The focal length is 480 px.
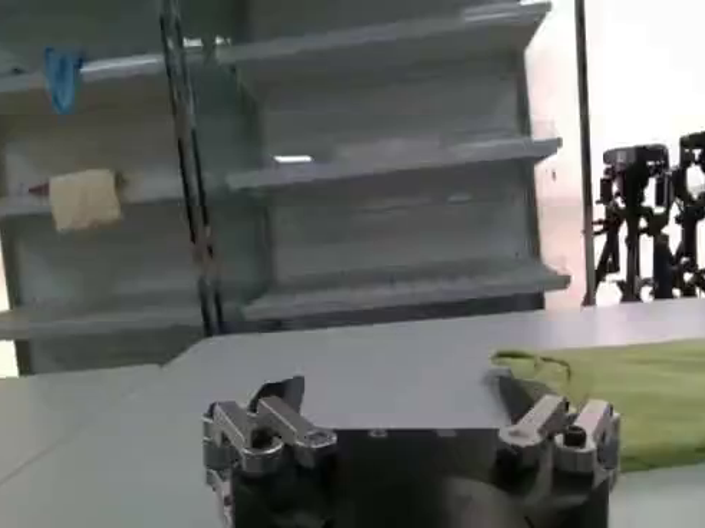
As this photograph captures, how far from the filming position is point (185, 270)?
1.703 metres

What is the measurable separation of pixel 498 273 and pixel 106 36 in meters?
1.514

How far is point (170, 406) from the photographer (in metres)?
0.542

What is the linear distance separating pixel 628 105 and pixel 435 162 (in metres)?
0.986

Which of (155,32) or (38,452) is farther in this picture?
(155,32)

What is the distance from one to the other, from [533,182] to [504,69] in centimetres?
38.5

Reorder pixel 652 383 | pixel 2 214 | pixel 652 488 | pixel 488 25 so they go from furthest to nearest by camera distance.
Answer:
1. pixel 2 214
2. pixel 488 25
3. pixel 652 383
4. pixel 652 488

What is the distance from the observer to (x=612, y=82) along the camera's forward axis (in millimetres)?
1696

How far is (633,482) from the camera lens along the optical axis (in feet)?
1.027

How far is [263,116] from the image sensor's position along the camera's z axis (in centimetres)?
164.0

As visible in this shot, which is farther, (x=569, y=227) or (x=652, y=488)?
(x=569, y=227)

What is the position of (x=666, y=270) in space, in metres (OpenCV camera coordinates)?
(0.856, 0.018, 1.242)

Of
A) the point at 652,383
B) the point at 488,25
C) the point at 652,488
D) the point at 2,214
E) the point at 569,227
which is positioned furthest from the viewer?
the point at 569,227

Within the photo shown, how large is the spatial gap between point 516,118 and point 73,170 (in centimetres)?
154.4

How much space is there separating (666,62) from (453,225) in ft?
3.353

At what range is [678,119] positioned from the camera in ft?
5.592

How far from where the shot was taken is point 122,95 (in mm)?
1442

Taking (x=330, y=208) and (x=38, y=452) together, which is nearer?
(x=38, y=452)

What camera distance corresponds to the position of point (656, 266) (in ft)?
4.089

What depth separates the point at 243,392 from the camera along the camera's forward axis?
560 millimetres

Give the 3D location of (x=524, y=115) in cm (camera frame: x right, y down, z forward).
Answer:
(57.4, -49.4, 155.4)

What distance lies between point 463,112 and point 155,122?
3.441 ft

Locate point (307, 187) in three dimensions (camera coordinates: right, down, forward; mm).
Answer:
(-150, -262, 1634)
